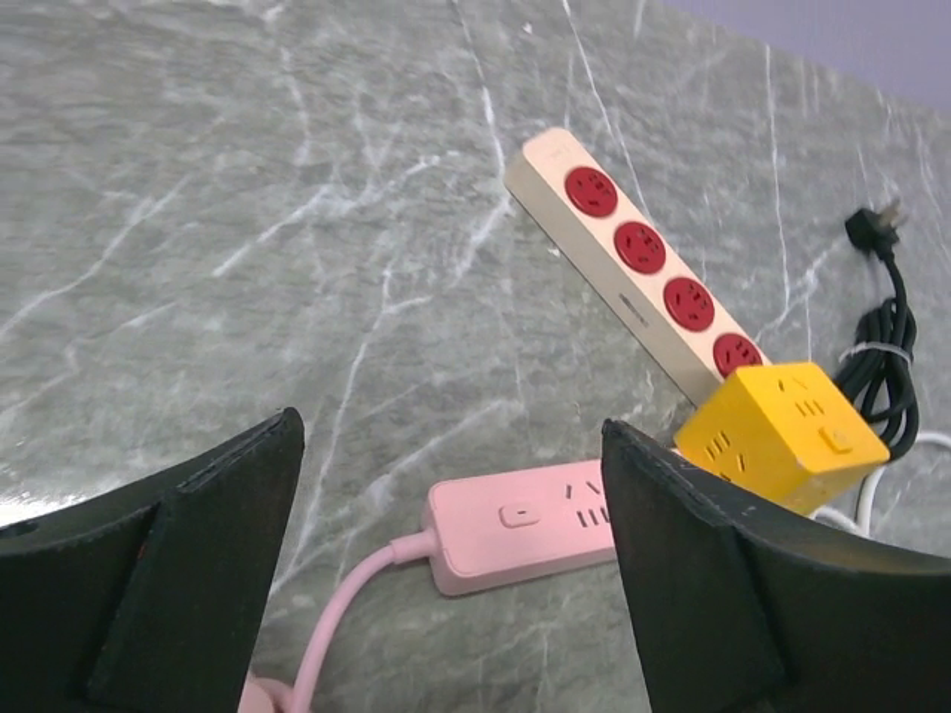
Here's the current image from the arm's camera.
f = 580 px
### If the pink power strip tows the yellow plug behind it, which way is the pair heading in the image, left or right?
left

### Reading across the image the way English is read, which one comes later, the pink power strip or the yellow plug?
the yellow plug

